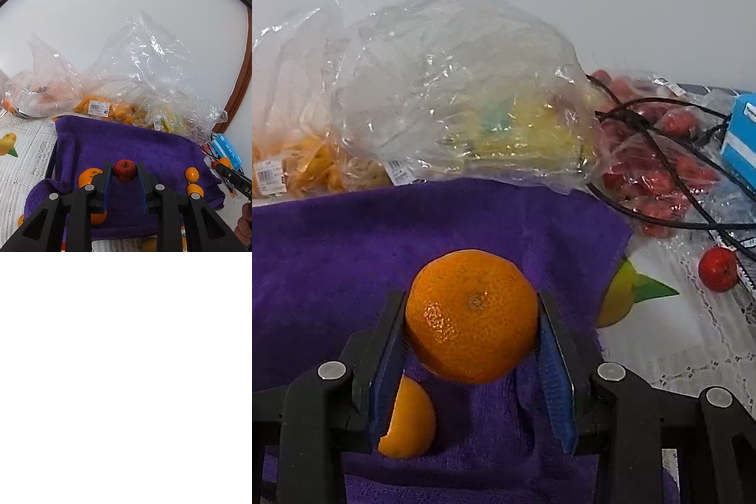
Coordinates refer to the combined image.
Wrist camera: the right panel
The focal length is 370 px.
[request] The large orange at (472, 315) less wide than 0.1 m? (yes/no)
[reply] yes
